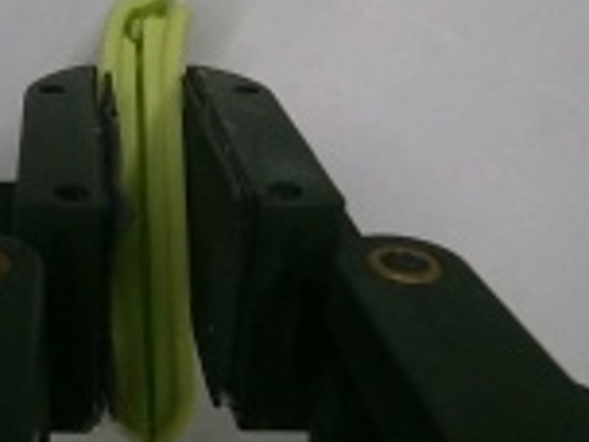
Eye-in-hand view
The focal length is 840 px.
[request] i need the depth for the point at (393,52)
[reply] It's about 13.0 centimeters away.
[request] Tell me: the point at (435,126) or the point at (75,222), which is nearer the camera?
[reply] The point at (75,222), by the look of it.
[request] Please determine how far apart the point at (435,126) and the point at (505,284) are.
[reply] approx 2.4 centimeters
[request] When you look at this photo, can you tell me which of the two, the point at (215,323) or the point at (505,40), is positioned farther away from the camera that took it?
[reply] My answer is the point at (505,40).
